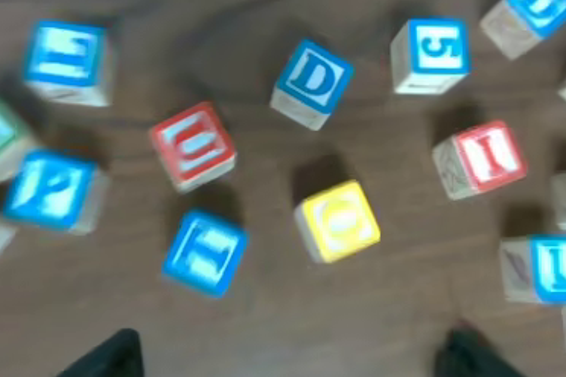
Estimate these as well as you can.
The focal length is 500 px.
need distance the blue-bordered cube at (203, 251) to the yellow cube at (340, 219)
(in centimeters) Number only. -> 6
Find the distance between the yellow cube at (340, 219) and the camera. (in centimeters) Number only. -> 23
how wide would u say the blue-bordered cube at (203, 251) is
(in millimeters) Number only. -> 32
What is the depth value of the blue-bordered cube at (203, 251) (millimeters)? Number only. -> 221
